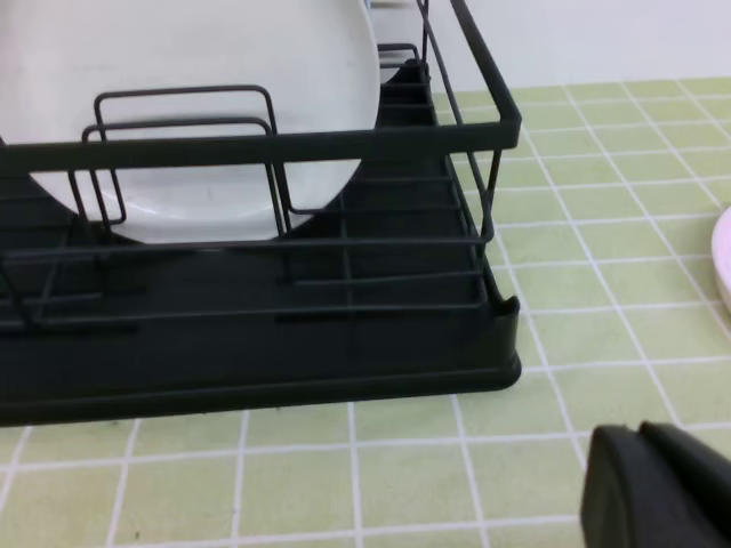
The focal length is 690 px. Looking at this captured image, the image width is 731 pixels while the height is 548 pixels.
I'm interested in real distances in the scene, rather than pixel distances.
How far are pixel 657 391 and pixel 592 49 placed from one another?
0.324m

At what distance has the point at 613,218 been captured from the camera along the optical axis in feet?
1.437

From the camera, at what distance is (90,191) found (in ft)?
1.217

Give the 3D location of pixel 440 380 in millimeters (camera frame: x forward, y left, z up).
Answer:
(323, -41, -40)

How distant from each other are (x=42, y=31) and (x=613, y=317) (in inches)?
12.29

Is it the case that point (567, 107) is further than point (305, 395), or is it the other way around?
point (567, 107)

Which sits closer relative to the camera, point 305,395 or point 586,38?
point 305,395

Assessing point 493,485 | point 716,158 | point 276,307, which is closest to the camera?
point 493,485

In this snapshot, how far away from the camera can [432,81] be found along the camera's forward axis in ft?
1.834

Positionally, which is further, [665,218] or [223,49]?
[665,218]

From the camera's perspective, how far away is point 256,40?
331mm

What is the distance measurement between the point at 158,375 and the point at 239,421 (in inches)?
1.83

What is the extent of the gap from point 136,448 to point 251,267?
122mm

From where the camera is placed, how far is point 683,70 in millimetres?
572

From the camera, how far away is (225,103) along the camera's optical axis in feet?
1.146

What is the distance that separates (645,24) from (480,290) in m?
0.307

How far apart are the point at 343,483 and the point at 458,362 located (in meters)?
0.084

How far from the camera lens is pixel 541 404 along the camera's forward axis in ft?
1.048

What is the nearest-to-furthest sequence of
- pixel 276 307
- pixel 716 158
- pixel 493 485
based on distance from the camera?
pixel 493 485
pixel 276 307
pixel 716 158

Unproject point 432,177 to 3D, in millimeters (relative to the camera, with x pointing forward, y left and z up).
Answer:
(451, -51, 76)

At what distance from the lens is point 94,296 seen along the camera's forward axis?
0.364 m

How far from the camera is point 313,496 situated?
11.05 inches

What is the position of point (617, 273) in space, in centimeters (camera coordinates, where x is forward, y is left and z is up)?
(39.5, -14.9, 1.2)
